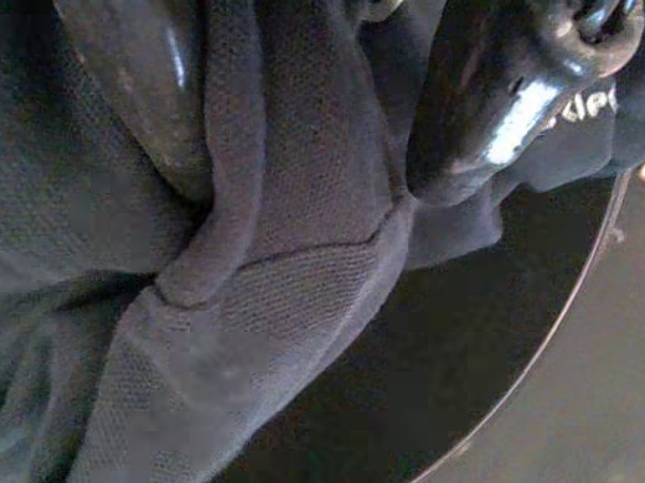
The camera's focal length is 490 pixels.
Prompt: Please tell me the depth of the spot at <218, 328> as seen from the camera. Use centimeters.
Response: 7.5

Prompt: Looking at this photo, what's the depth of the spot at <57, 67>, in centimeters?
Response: 6.1

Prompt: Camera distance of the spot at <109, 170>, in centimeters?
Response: 6.3

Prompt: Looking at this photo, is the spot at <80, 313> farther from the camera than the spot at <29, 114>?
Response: Yes.

